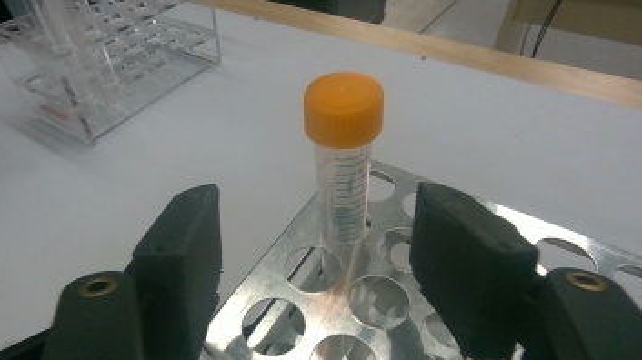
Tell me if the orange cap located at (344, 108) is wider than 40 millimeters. no
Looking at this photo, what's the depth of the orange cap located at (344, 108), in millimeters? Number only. 98
